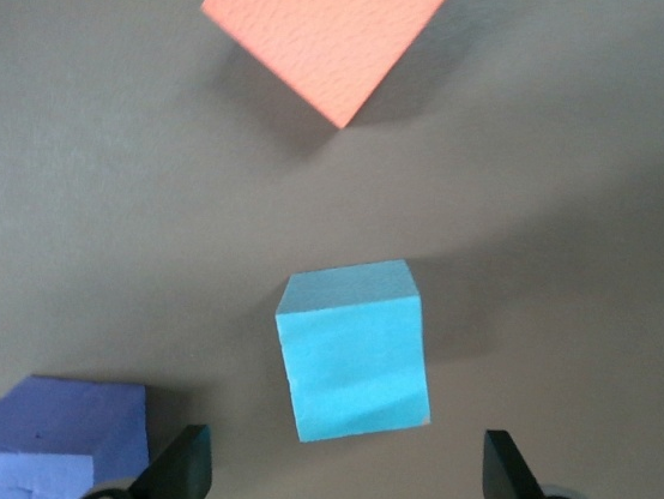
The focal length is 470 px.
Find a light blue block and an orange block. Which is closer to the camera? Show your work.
Light blue block: pixel (350, 328), depth ≈ 18.6 cm
Orange block: pixel (331, 37), depth ≈ 15.0 cm
Compare the depths: 15.0 < 18.6
Closer to the camera: orange block
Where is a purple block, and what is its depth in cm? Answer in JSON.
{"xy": [65, 438], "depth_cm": 20.6}
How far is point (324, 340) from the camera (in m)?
0.186
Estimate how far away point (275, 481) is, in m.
0.276
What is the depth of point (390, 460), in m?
0.275
